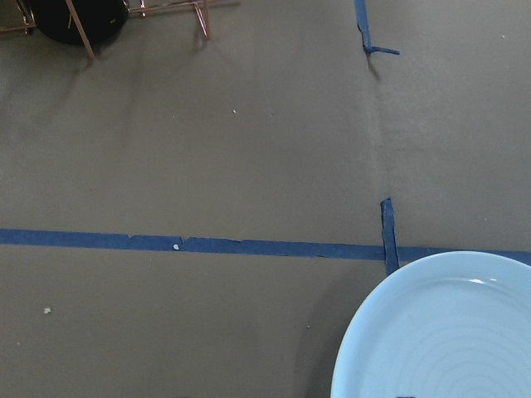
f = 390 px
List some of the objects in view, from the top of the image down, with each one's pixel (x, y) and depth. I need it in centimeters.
black round container: [101, 20], 28.6 cm
light blue plate: [453, 324], 23.2 cm

